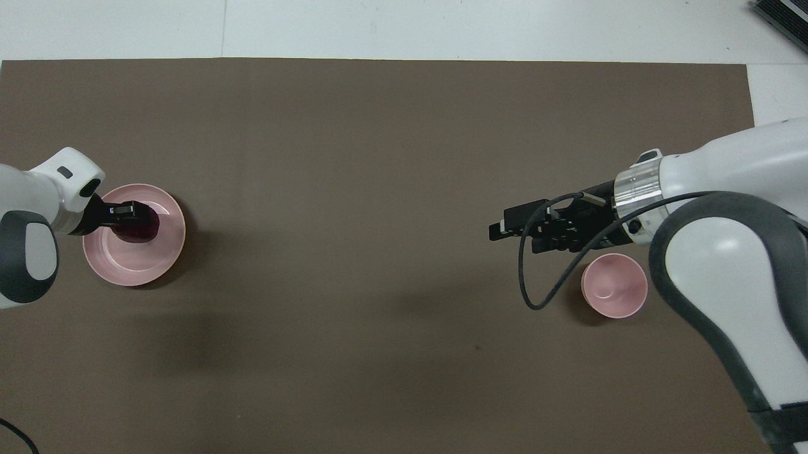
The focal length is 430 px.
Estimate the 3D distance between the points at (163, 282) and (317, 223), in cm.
32.1
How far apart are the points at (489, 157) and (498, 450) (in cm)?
57.7
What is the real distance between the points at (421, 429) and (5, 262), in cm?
68.2
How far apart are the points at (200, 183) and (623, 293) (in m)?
0.880
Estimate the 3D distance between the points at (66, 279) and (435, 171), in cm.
76.6
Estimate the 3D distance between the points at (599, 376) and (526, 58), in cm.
67.6
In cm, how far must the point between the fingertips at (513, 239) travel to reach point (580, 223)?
12.9
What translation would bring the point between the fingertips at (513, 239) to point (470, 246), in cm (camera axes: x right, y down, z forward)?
-2.1, 2.2, 26.3
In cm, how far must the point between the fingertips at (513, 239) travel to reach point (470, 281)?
27.0
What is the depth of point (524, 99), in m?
0.926
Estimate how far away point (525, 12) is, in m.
0.964
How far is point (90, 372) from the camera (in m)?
0.823
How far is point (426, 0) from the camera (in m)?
0.964
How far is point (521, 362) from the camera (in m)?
0.849
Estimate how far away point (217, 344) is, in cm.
83.9
